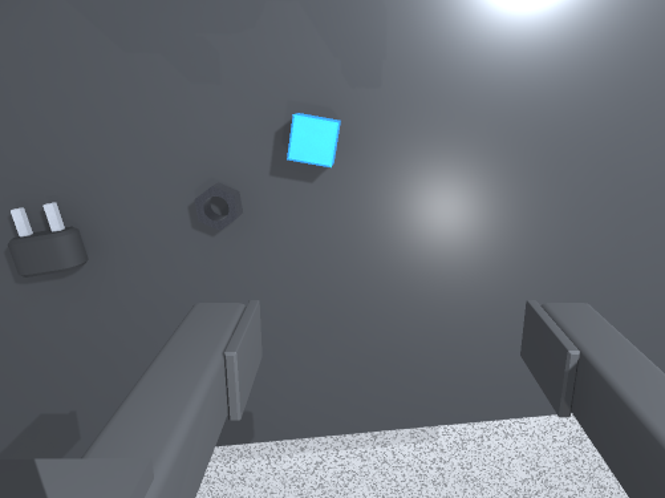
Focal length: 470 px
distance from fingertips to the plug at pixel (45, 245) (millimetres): 283
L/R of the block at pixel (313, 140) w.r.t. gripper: left
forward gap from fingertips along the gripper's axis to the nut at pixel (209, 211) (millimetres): 201
